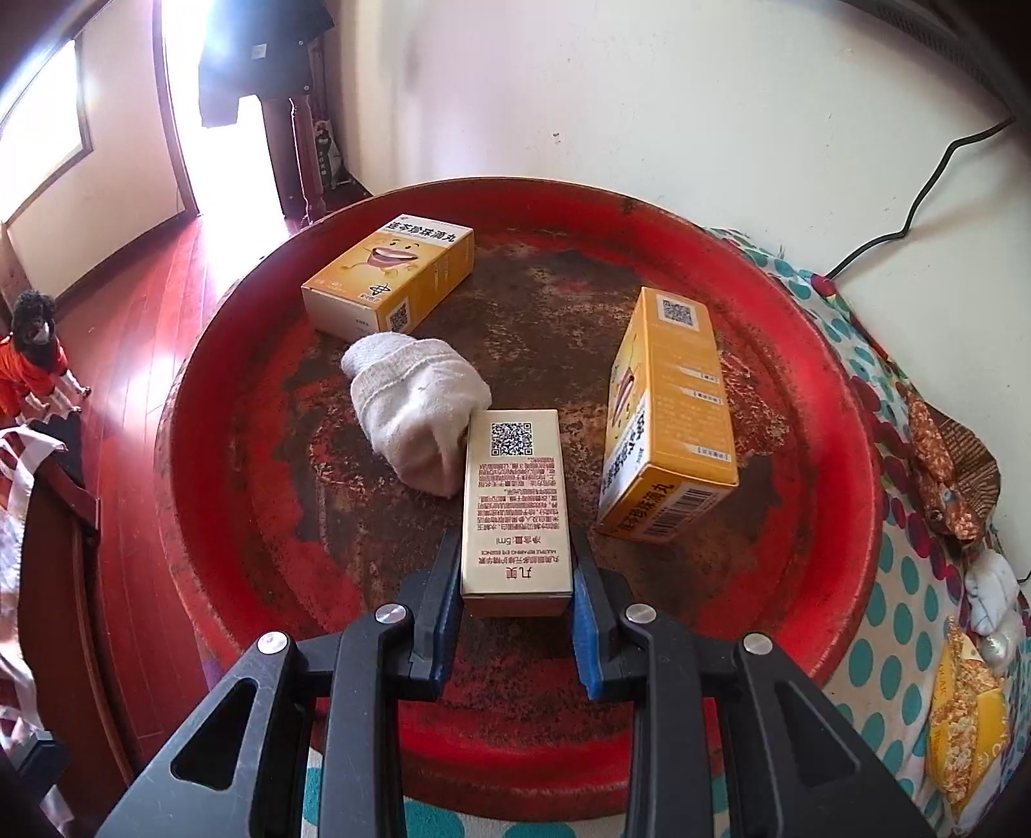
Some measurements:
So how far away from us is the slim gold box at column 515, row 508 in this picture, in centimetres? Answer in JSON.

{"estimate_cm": 10.8}

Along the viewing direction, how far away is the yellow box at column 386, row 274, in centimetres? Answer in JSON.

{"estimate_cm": 16.7}

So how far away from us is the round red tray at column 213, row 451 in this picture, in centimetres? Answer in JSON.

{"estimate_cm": 12.7}

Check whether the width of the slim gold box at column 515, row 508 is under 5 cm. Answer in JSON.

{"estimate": true}

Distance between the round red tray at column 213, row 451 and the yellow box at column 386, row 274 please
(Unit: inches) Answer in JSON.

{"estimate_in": 4.3}

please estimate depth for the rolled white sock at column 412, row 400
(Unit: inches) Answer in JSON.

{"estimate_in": 4.8}

